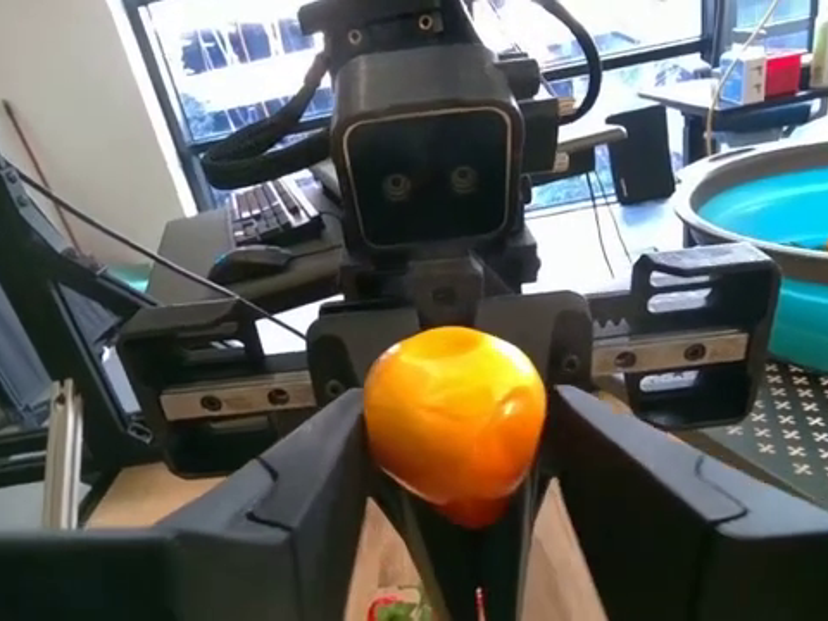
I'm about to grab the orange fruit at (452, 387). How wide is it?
roughly 1.2 inches
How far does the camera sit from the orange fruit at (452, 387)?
roughly 3.6 inches
